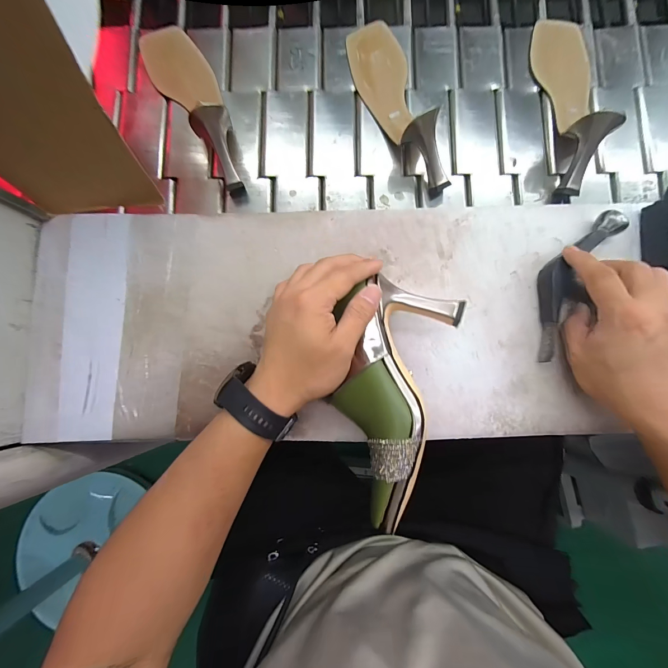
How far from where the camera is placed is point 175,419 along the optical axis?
32.4cm

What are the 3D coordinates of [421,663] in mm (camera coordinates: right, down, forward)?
(60, 226, 215)

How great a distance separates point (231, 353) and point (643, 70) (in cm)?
66.7

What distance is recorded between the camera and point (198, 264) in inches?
13.57

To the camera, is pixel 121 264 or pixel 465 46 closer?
pixel 121 264

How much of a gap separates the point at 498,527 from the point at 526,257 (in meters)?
0.35

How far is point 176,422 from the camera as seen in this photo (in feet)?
1.06

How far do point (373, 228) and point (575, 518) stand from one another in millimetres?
1078

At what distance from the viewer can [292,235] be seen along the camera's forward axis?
34.8 centimetres

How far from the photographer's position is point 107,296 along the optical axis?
335mm

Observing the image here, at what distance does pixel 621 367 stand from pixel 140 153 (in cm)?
58.1

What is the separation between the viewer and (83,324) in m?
0.33

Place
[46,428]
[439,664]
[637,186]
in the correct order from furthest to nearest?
[637,186]
[46,428]
[439,664]

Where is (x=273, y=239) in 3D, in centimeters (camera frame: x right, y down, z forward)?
(-6.7, -10.5, 34.8)

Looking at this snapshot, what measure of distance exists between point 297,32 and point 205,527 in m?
0.60

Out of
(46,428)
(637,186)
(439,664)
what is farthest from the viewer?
(637,186)

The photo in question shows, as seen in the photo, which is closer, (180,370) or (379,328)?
(379,328)

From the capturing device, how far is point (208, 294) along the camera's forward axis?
0.34 m

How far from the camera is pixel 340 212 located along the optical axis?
1.157ft

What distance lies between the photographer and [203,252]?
346 mm

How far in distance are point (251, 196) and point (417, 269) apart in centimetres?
23.8

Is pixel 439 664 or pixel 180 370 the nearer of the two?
pixel 439 664

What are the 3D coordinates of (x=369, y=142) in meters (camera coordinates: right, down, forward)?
(0.048, -0.257, 0.421)
